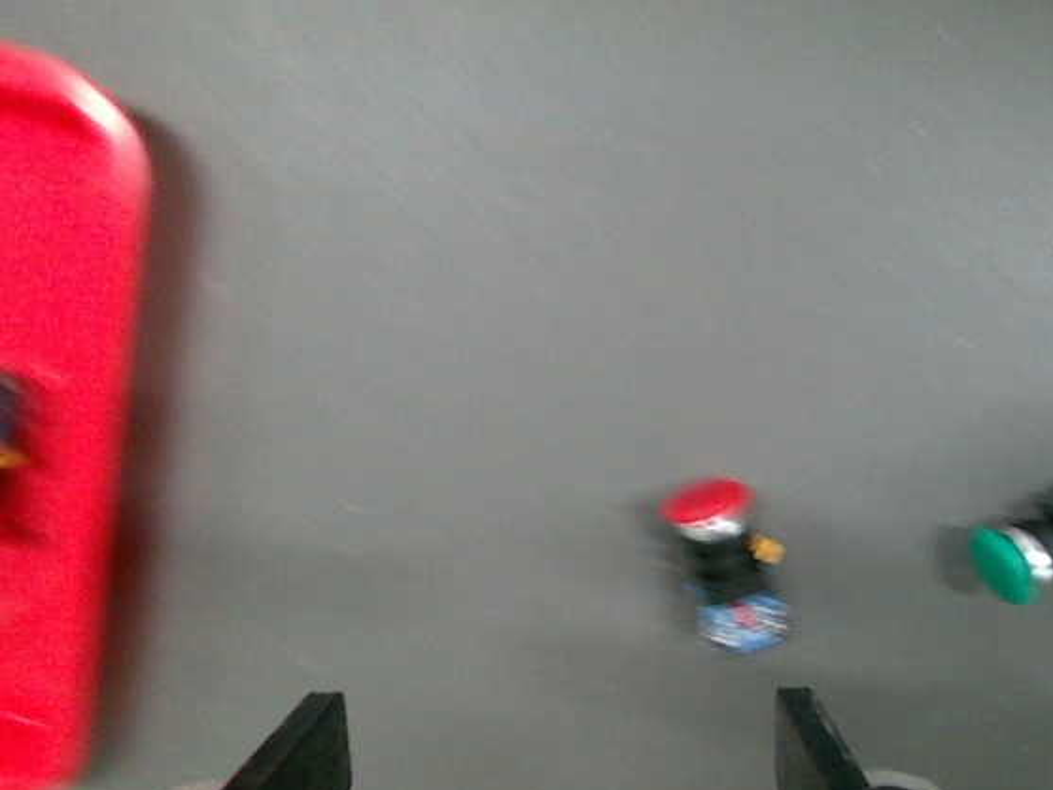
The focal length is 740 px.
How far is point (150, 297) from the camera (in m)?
0.327
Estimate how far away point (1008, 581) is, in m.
0.330
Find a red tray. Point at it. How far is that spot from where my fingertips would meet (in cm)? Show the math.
Where the fingertips would meet: at (564, 738), depth ≈ 16.4 cm
Red tray: at (72, 159), depth ≈ 31.4 cm
Forward = object depth - fingertip depth = 31.4 - 16.4 = 15.0 cm
Right of the fingertips ≈ -22.2 cm
Down from the fingertips ≈ -19.3 cm
Distance = sqrt(forward^2 + right^2 + down^2) = sqrt(15.0^2 + (-22.2)^2 + (-19.3)^2) = 33.0 cm
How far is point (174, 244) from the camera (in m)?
0.323
